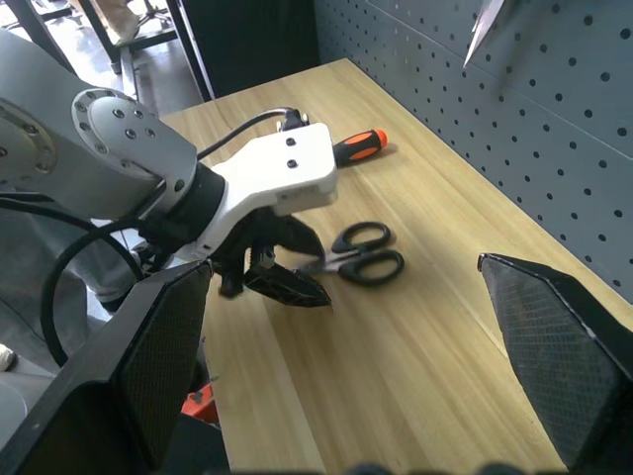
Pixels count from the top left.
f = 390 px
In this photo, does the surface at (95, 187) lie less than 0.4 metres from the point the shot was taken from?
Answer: yep
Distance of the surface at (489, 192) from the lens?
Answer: about 34.5 centimetres
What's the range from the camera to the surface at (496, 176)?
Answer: about 34.6 centimetres
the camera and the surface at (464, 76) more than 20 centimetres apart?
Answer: yep
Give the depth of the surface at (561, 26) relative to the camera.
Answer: about 24.0 centimetres
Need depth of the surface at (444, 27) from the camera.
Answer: about 34.3 centimetres
